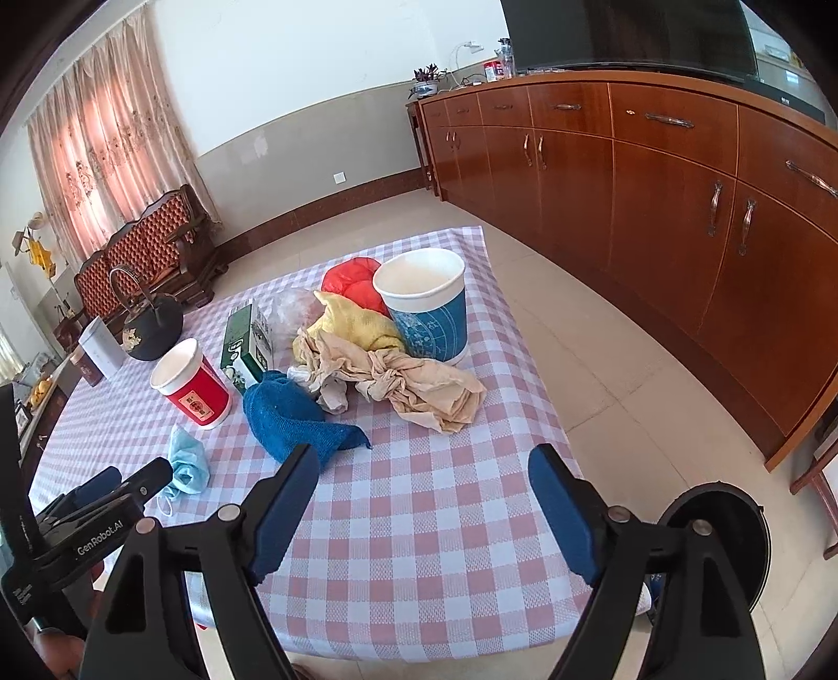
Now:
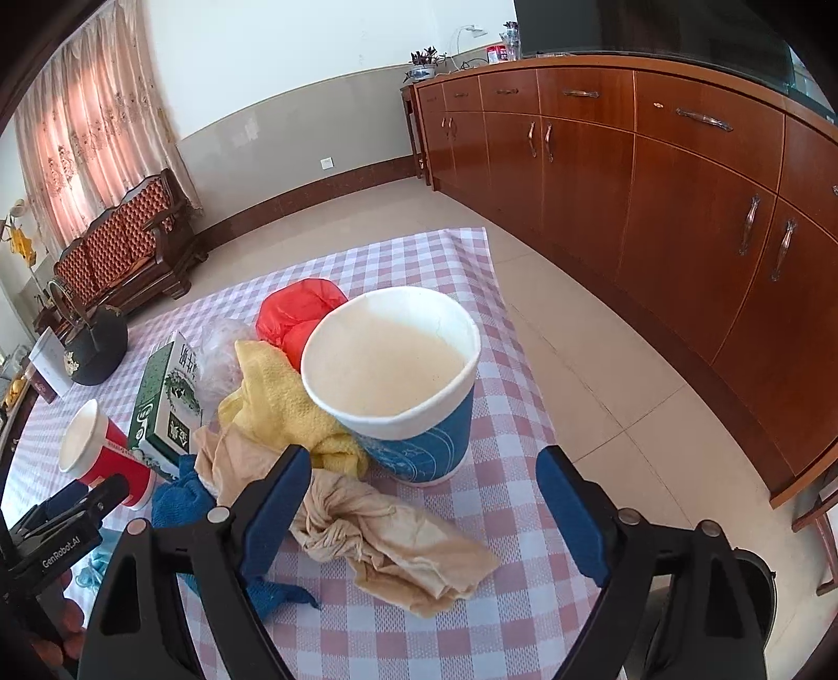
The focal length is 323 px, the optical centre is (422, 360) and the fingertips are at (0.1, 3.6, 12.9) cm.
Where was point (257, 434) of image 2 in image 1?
[337, 335]
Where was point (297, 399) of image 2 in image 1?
[361, 316]
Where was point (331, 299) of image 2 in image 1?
[374, 269]
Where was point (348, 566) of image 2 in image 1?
[392, 412]
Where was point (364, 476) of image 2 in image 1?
[404, 352]
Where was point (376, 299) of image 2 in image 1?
[409, 256]
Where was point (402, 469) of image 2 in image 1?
[427, 345]
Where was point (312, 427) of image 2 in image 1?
[371, 330]
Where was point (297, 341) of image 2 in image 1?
[355, 291]
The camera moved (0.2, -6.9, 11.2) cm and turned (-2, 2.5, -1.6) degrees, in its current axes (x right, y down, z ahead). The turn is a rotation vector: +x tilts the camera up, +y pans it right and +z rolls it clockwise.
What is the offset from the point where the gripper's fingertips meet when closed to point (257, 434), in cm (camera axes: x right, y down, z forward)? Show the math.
Match in image 1: (337, 335)
Lens distortion: too large to triangulate
Estimated depth ≈ 14.4 cm
Right of the camera ≈ -8.3 cm
Down from the camera ≈ 3.8 cm
From the fingertips = (right, down, depth) - fingertips = (-8.3, 3.8, 14.4) - (0.1, 3.6, 12.9) = (-8.4, 0.2, 1.5) cm
Between the fingers? no
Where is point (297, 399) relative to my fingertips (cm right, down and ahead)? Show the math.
Match in image 1: (361, 316)
Lens distortion: small
Corrected for the turn = (361, 316) rotated by (2, -2.5, 1.6) degrees = (347, 302)
Parallax in y = 302 - 399 = -97 px
Pixels from centre = 302 - 360 = -58 px
Depth = (focal length · move down - pixels from centre · move ahead) / parallax = (323 · (-6.9) - (-58) · 11.2) / (-97) = (-2228.7 - (-649.6)) / (-97) = -1579.1 / (-97) = 16.3 cm
Right of the camera ≈ -6.7 cm
Down from the camera ≈ 2.1 cm
From the fingertips = (right, down, depth) - fingertips = (-6.7, 2.1, 16.3) - (0.1, 3.6, 12.9) = (-6.8, -1.5, 3.4) cm
Between the fingers? no
